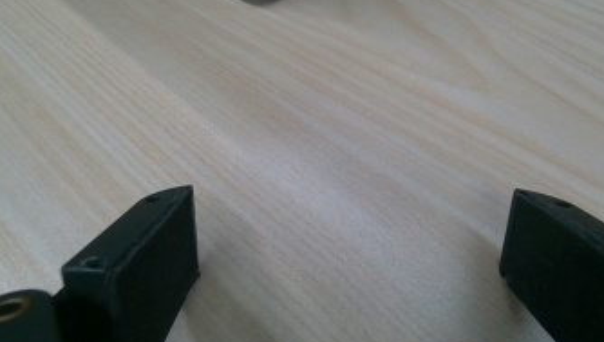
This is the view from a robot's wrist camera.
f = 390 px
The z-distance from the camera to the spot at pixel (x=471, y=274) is 10.0cm.
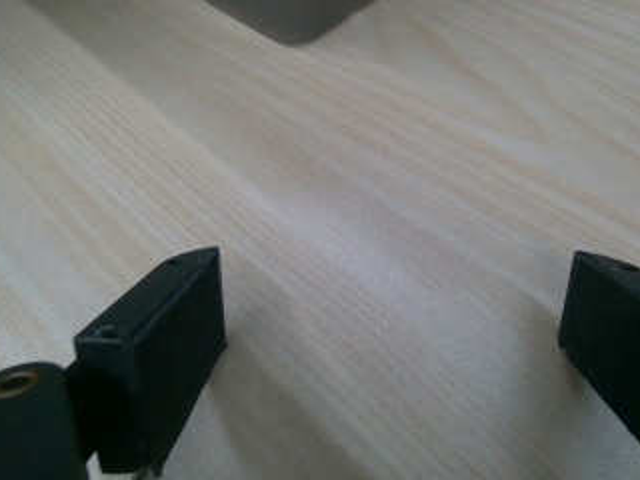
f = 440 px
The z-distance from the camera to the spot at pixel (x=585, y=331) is 7.9cm.
